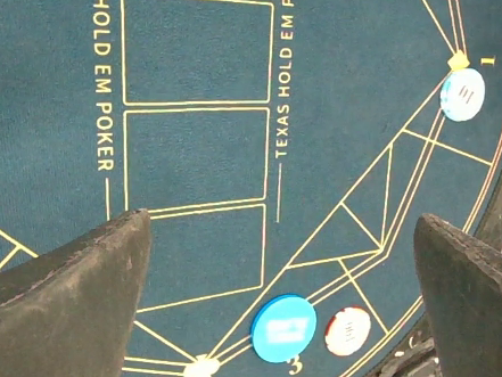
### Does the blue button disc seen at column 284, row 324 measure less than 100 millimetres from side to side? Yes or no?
Yes.

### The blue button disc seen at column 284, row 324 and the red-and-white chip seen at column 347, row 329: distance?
About 61 millimetres.

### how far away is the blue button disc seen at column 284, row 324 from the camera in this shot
About 347 millimetres.

